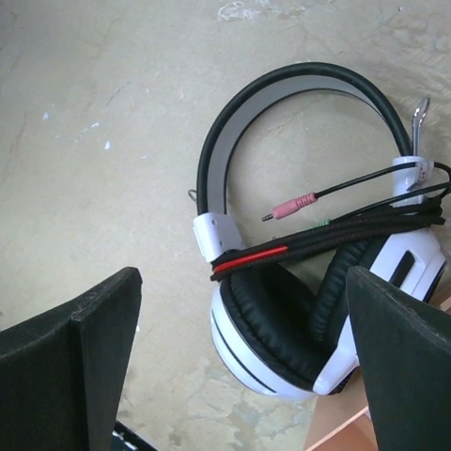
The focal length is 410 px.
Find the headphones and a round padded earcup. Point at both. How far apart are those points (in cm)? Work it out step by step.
Headphones: pixel (282, 334), depth ≈ 22.9 cm
Round padded earcup: pixel (268, 300), depth ≈ 24.2 cm
Difference across the image ≈ 1.8 cm
Depth difference = 24.2 - 22.9 = 1.3 cm
Total distance = √(difference across the image² + depth difference²) = √(1.8² + 1.3²) = 2.2 cm
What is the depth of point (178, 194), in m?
0.343
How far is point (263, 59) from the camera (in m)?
0.308
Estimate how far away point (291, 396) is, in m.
0.243
